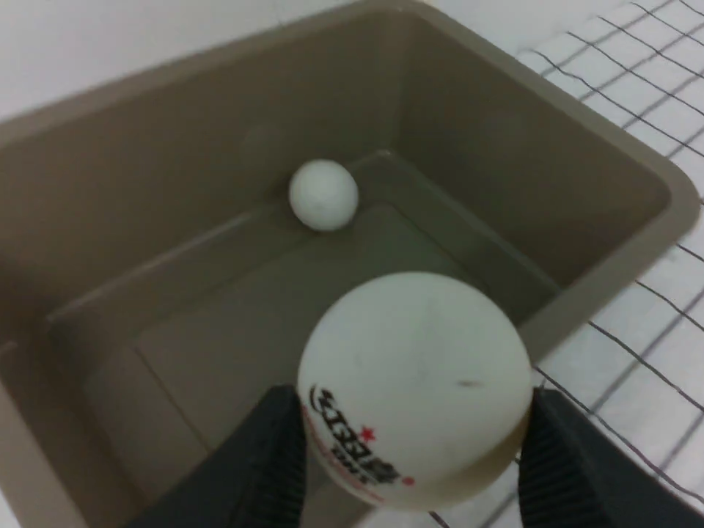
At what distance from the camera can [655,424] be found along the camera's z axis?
32.8 cm

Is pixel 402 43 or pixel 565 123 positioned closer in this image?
pixel 565 123

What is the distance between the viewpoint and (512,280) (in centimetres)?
38.3

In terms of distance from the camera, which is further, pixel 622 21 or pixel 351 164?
pixel 622 21

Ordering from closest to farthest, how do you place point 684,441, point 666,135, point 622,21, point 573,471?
point 573,471
point 684,441
point 666,135
point 622,21

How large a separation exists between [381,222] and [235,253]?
9.0 centimetres

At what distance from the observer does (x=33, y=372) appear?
0.287m

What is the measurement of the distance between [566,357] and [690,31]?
1.348ft

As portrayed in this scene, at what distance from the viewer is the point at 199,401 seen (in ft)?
1.065

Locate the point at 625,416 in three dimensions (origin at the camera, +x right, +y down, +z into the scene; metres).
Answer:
(0.140, 0.078, 0.330)

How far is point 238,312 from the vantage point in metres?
0.359

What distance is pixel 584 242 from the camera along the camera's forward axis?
0.350m

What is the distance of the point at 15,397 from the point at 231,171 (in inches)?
7.61

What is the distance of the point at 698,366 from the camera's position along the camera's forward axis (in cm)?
35.2

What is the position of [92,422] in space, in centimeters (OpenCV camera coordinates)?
(-11.8, 7.3, 31.4)

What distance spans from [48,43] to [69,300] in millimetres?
127

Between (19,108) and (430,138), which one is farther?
(430,138)

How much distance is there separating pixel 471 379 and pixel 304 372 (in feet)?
0.089

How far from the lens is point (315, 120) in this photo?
0.410 metres

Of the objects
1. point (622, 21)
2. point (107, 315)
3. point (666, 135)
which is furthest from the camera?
point (622, 21)

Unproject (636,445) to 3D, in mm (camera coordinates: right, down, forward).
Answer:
(141, 90, 319)

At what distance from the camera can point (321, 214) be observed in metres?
0.389

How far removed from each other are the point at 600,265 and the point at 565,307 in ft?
0.093
